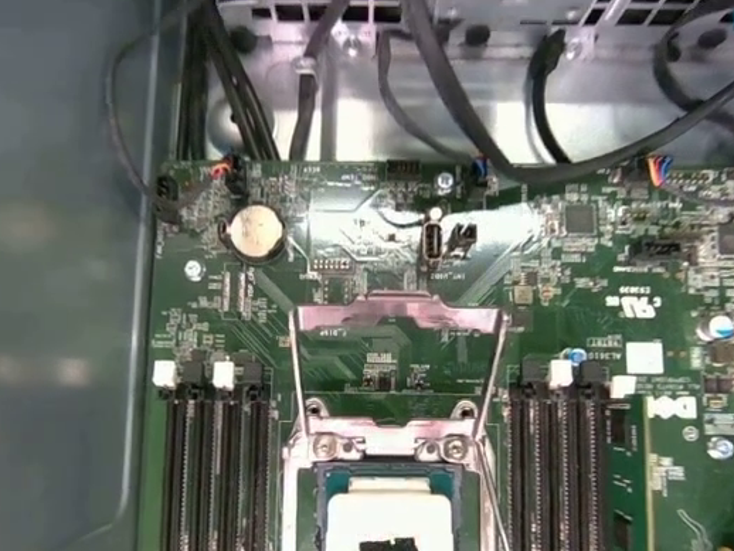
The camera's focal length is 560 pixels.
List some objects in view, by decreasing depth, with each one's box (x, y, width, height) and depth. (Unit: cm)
1. black cable: [526, 30, 45, 134], 22.8 cm
2. black cable: [377, 30, 95, 133], 22.7 cm

